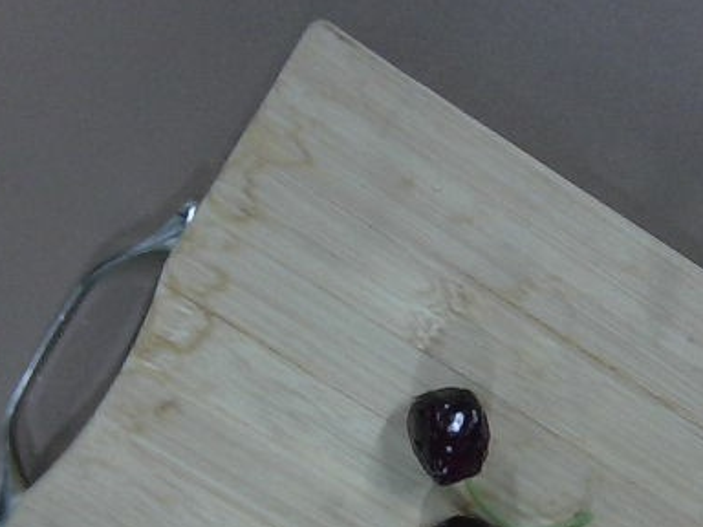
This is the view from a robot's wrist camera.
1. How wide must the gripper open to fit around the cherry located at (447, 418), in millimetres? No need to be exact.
21 millimeters
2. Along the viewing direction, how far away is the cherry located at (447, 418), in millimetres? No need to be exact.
224 millimeters
